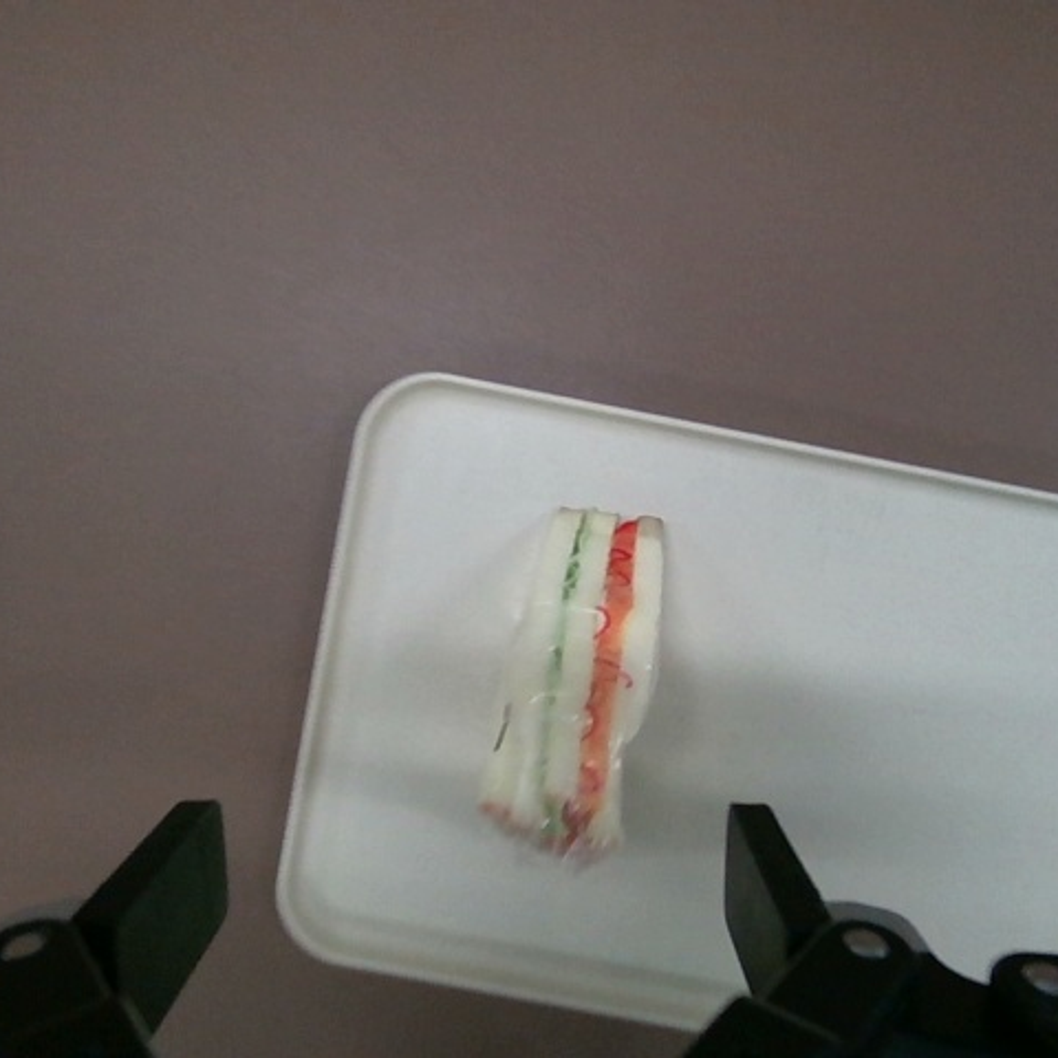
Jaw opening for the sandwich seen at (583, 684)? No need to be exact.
Approx. 2in.
